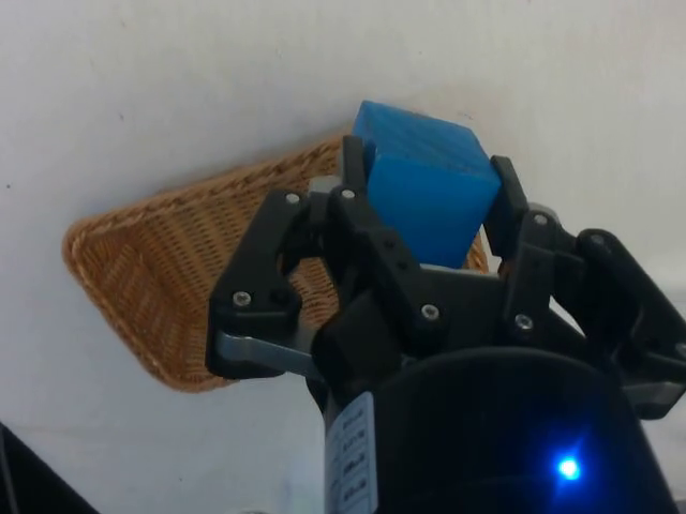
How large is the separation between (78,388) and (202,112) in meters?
0.335

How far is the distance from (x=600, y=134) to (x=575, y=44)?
3.15 inches

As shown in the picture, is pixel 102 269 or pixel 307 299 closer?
pixel 102 269

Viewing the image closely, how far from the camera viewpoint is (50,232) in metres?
0.544

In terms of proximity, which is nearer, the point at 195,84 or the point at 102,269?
the point at 195,84

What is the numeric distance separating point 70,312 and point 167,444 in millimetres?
208

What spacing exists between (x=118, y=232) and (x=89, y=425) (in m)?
0.282

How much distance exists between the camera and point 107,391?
26.20 inches

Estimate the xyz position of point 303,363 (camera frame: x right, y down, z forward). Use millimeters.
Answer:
(-10, 22, 150)

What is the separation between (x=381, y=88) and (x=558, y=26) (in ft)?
0.428

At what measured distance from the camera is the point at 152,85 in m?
0.470

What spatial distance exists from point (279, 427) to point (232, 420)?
5.2cm

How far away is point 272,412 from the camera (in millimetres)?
699

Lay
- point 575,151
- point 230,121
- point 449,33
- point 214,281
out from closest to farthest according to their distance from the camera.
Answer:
point 449,33, point 230,121, point 575,151, point 214,281

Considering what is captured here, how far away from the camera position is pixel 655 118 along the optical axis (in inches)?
20.03

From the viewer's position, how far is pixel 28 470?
0.740m

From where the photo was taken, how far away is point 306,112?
48.9 centimetres

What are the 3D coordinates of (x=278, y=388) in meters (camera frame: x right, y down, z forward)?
(-0.070, 0.124, 0.676)

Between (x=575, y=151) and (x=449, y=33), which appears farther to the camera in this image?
(x=575, y=151)

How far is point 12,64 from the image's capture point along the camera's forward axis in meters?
0.456

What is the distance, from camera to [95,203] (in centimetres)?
52.8

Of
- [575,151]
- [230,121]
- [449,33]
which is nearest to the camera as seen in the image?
[449,33]

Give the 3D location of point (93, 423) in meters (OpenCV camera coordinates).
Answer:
(-0.266, 0.164, 0.695)
